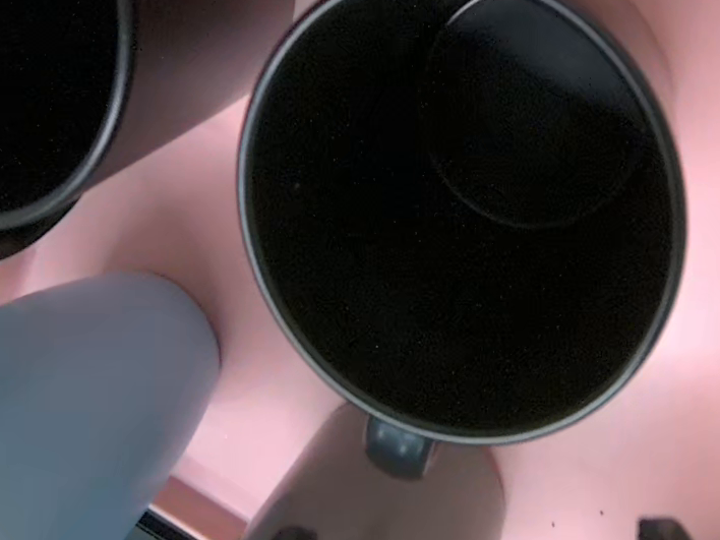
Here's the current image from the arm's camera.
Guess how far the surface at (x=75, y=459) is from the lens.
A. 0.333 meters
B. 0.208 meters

B

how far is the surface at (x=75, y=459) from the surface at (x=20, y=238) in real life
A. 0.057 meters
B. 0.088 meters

A

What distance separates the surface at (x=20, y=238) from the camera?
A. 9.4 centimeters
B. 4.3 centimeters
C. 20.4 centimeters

C

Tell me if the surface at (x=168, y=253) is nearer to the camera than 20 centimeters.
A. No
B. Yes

A

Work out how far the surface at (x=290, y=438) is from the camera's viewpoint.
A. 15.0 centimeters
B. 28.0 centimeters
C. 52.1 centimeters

B

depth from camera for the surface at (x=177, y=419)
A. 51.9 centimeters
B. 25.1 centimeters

B

